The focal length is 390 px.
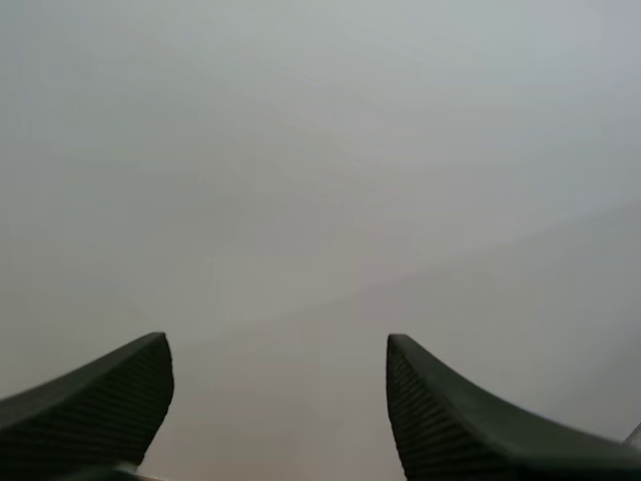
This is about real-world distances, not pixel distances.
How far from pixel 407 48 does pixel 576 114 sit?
0.466 ft

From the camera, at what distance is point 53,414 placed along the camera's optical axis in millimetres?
69

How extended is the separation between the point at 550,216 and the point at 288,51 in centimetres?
25.7

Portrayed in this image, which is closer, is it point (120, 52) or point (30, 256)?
point (120, 52)

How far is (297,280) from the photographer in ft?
1.232

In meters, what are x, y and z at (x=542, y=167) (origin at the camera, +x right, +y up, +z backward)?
(0.180, 0.063, -0.317)

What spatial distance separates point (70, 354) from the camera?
0.436 m

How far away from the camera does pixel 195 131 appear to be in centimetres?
31.6

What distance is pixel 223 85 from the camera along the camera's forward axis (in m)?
0.299

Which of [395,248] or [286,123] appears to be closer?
[286,123]

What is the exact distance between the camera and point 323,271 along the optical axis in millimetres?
369

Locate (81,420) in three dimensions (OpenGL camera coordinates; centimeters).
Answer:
(-4.8, -3.5, -7.6)

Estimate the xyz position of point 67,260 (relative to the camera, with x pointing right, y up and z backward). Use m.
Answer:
(-0.251, -0.015, -0.379)

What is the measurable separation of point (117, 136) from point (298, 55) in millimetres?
164

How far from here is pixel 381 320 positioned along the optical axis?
0.392m

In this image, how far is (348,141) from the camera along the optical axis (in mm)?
315

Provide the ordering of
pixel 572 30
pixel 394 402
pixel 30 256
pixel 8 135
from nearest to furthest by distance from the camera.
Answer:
pixel 394 402
pixel 572 30
pixel 8 135
pixel 30 256

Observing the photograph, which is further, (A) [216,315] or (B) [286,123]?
(A) [216,315]

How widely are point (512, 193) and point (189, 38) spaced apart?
28.4 centimetres

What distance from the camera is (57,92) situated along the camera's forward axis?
0.304 m

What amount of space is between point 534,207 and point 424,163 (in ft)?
0.345

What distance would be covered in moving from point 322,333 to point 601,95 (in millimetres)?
315

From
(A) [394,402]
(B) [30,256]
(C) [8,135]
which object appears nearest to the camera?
(A) [394,402]
